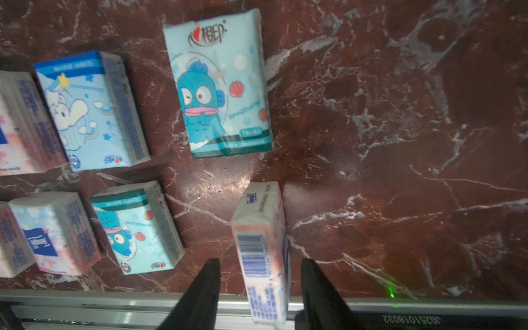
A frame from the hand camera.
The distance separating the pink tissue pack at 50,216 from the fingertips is 19.9 cm.
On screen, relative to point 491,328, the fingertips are higher.
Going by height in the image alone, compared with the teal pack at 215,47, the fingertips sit lower.
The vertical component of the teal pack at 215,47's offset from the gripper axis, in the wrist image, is 9.5 cm up.
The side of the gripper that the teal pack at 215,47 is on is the left.
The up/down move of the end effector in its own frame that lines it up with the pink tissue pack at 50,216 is 2.5 cm down.
